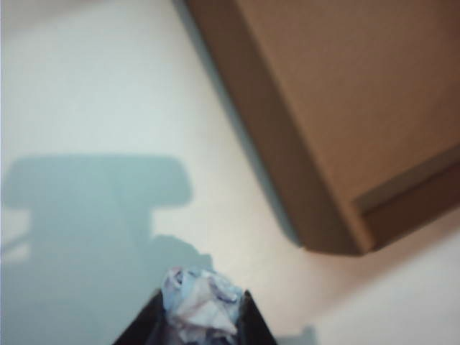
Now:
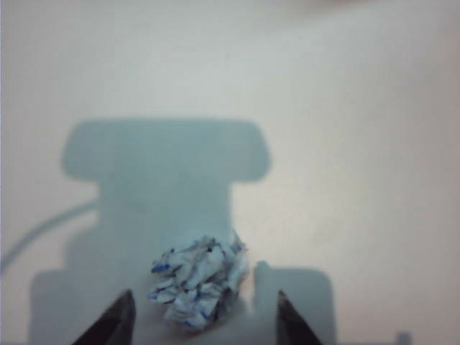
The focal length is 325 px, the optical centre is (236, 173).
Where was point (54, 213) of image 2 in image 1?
out of view
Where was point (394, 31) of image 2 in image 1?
[354, 327]
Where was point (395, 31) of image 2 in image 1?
[355, 327]
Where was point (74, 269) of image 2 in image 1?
out of view
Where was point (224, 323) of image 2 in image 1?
out of view
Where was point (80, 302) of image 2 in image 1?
out of view
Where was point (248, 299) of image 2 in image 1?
out of view
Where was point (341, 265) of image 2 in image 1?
out of view
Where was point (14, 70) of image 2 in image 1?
out of view
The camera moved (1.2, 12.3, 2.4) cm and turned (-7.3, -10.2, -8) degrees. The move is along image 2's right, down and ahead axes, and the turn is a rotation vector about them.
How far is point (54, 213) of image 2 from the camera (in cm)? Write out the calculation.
In image 1: out of view, so can't triangulate
Estimated depth ~ 13.5 cm
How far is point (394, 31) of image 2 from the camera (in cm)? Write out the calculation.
In image 1: (354, 327)
Lens distortion: small
Without the rotation = (354, 327) rotated by (7.3, 10.2, 8) degrees = (395, 308)
Parallax in y = 308 - 31 = 277 px
Pixels from centre = 308 - 173 = 135 px
Depth = (focal length * move down - pixels from centre * move ahead) / parallax = (325 * 12.3 - 135 * 2.4) / 277 = (3997.5 - 324) / 277 = 3673.5 / 277 = 13.3 cm
